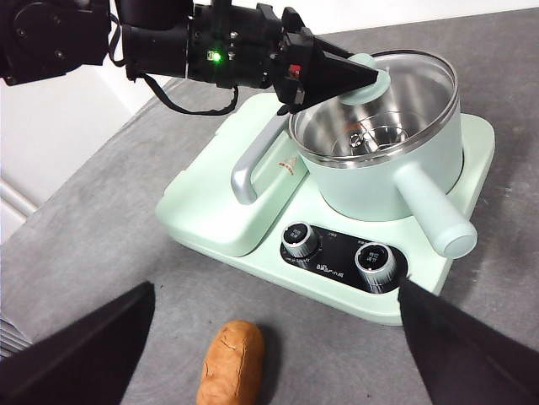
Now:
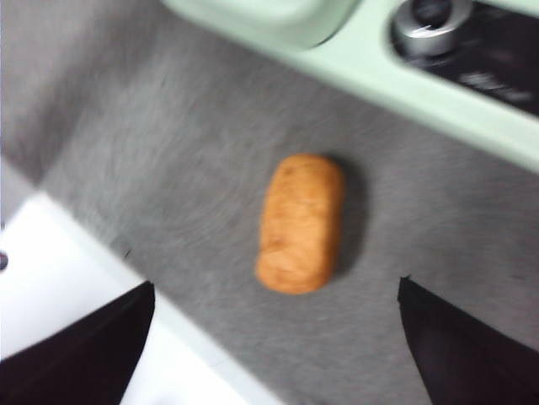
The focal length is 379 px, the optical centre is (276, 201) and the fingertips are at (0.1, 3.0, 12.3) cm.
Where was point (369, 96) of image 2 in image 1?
[276, 282]
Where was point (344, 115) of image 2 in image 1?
[269, 298]
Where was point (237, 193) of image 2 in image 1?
[198, 356]
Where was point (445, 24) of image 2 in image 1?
[303, 239]
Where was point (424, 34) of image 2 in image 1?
[295, 245]
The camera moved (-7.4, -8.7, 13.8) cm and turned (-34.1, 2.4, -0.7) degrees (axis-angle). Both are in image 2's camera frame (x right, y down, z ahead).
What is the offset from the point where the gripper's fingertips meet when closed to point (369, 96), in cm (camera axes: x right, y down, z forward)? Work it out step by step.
In image 1: (276, 282)
Lens distortion: small
Without the rotation = (276, 282) rotated by (34.1, -2.4, 0.7) degrees = (260, 47)
Parallax in x = 260 - 369 = -109 px
Pixels from centre = 260 - 276 = -16 px
Depth = (focal length * move right - pixels from centre * move ahead) / parallax = (379 * (-7.4) - (-16) * 13.8) / (-109) = (-2804.6 - (-220.8)) / (-109) = -2583.8 / (-109) = 23.7 cm
Right of the camera = (x - centre x) * depth / focal length = (369 - 276) * 23.7 / 379 = 5.8 cm
Down from the camera = (y - centre y) * depth / focal length = (96 - 201) * 23.7 / 379 = -6.6 cm
From the fingertips = (right, down, depth) - fingertips = (5.8, -6.6, 23.7) - (0.1, 3.0, 12.3) = (5.7, -9.6, 11.4) cm
Is that point where the fingertips would close? no
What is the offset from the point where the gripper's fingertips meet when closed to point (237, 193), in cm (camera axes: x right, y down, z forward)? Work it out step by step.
In image 1: (198, 356)
Lens distortion: small
Without the rotation = (198, 356) rotated by (34.1, -2.4, 0.7) degrees = (185, 121)
Parallax in y = 121 - 193 = -72 px
Pixels from centre = 121 - 201 = -80 px
Depth = (focal length * move down - pixels from centre * move ahead) / parallax = (379 * (-8.7) - (-80) * 13.8) / (-72) = (-3297.3 - (-1104)) / (-72) = -2193.3 / (-72) = 30.5 cm
Right of the camera = (x - centre x) * depth / focal length = (237 - 276) * 30.5 / 379 = -3.1 cm
Down from the camera = (y - centre y) * depth / focal length = (193 - 201) * 30.5 / 379 = -0.6 cm
From the fingertips = (right, down, depth) - fingertips = (-3.1, -0.6, 30.5) - (0.1, 3.0, 12.3) = (-3.2, -3.6, 18.2) cm
Is that point where the fingertips would close? no
